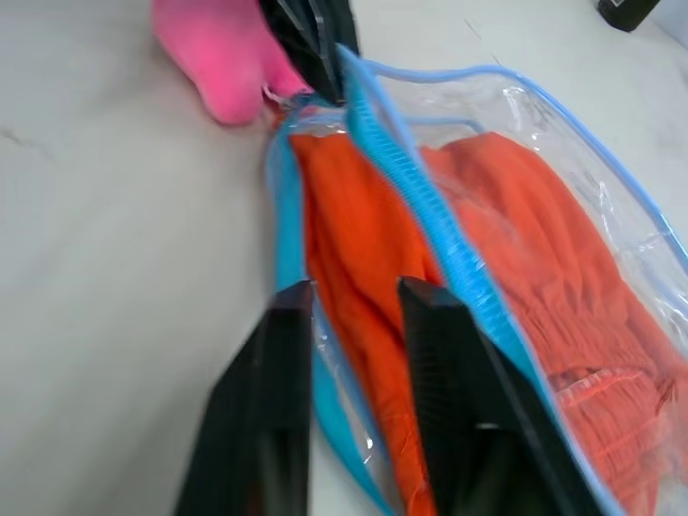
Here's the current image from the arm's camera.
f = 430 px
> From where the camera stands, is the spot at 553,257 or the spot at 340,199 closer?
The spot at 340,199.
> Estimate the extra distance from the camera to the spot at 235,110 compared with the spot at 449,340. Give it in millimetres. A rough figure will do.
152 millimeters.
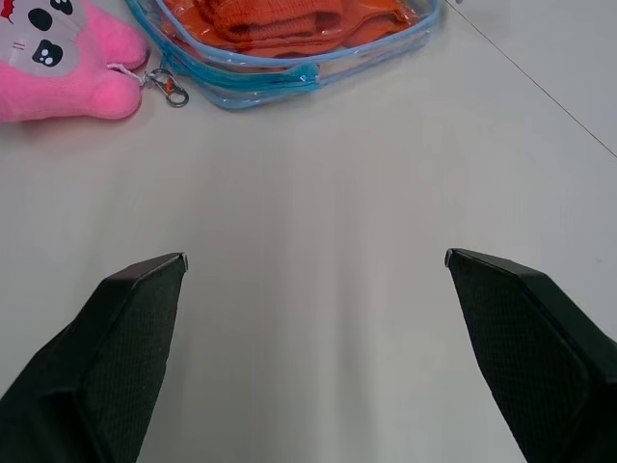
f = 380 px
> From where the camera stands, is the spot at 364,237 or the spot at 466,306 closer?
The spot at 466,306.
